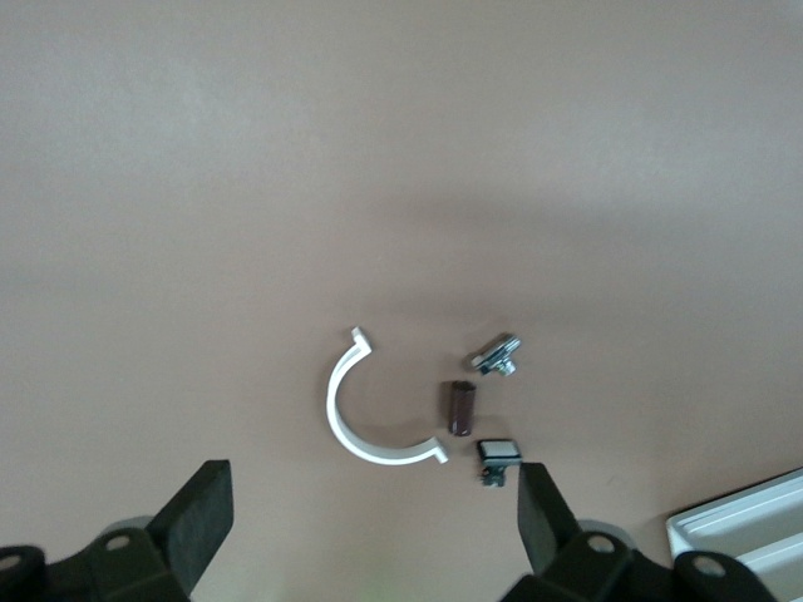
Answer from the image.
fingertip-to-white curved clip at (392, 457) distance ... 44 cm
